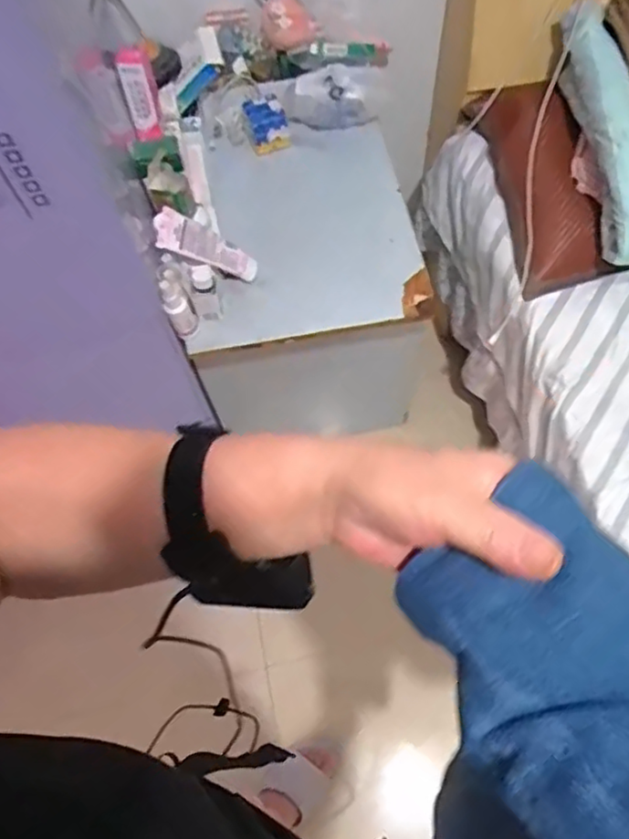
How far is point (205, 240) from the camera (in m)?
0.942
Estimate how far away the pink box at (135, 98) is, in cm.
93.5
